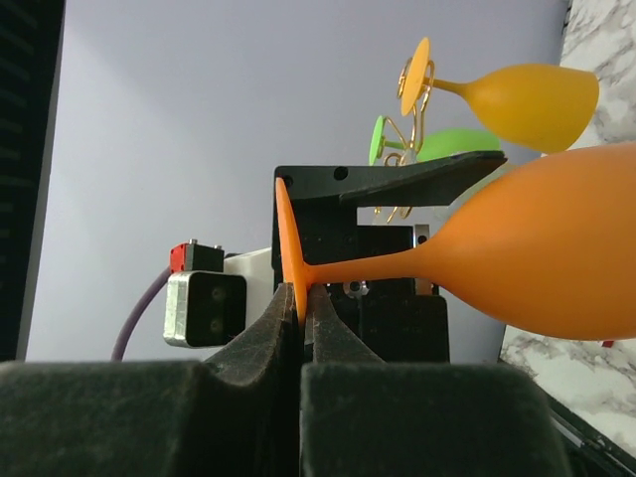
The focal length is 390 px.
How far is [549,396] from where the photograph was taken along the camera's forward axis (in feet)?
2.001

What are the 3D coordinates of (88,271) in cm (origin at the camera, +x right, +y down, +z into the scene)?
(-44.9, 5.9, 74.7)

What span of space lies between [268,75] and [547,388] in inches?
28.83

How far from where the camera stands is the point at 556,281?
13.1cm

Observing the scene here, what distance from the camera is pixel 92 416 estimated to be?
3.0 centimetres

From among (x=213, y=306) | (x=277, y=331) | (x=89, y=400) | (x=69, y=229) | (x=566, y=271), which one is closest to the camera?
(x=89, y=400)

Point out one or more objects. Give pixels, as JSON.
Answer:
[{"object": "yellow-orange glass", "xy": [527, 104]}]

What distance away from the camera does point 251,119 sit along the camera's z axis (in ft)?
2.447

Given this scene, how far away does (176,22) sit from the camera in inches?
28.52

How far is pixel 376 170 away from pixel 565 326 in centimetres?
10.6

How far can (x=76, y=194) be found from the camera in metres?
0.736

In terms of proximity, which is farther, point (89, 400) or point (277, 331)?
point (277, 331)

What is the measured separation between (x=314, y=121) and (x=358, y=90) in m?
0.104

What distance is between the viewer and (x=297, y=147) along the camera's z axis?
0.754m

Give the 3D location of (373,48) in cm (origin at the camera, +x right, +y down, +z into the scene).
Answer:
(10.1, -37.4, 74.9)

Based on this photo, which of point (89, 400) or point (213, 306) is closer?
point (89, 400)

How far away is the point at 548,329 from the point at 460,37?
77.5 centimetres

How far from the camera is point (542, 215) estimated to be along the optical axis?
0.435ft
